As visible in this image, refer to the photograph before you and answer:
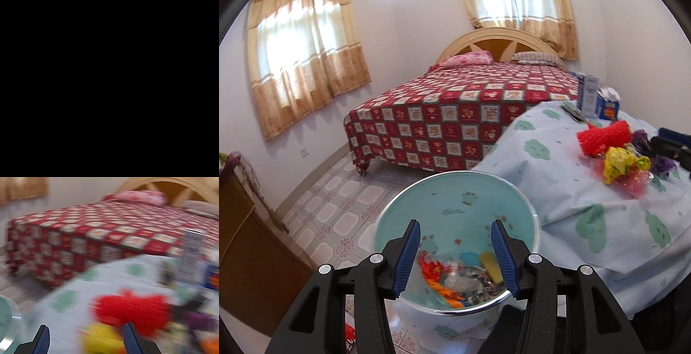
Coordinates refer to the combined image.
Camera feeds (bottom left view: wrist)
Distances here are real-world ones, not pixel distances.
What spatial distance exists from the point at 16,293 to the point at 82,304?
1258 millimetres

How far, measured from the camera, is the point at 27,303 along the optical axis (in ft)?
4.030

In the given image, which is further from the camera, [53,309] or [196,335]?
[53,309]

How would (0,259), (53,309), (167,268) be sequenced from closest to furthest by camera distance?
1. (53,309)
2. (167,268)
3. (0,259)

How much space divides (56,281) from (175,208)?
1968 millimetres

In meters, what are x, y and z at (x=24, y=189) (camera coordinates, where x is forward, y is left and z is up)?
(2.051, 1.104, 1.078)

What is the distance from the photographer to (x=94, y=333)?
200 mm

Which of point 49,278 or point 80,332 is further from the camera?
point 49,278

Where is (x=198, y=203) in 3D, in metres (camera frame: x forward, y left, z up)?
(1.980, -1.154, 0.814)

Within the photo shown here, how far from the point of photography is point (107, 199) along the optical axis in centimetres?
245.5

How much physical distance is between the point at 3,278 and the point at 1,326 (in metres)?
1.422

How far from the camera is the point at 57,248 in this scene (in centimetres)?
100.9

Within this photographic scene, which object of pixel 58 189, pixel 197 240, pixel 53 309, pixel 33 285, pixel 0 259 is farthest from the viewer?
pixel 58 189

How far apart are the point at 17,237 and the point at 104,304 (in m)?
1.287

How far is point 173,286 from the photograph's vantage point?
40.1cm

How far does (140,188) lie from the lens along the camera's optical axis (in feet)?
8.493

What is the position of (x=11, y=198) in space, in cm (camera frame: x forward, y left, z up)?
(188.4, 119.5, 89.1)

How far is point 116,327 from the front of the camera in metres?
0.238

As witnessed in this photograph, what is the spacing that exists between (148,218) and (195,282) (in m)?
0.894

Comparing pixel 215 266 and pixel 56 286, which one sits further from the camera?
pixel 56 286

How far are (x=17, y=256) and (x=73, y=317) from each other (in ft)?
4.395

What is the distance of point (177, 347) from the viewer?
0.697 feet

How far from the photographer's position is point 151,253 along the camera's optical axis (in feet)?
2.185
